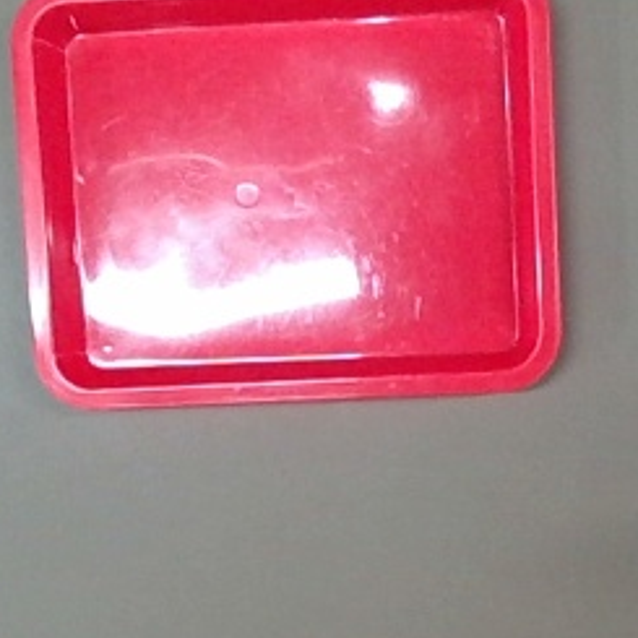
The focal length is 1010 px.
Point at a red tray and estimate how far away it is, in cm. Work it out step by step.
Pixel: (287, 173)
Endpoints: (24, 195), (552, 172)
Size in the image = √((552 − 24)² + (195 − 172)²) = 529 px
Real size ≈ 33.0 cm
Distance = focal length × real size ÷ size in the image = 1010 × 33.0 ÷ 529 = 63.0 cm
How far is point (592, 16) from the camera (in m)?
0.64
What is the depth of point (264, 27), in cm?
64.3
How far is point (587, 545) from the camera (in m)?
0.67
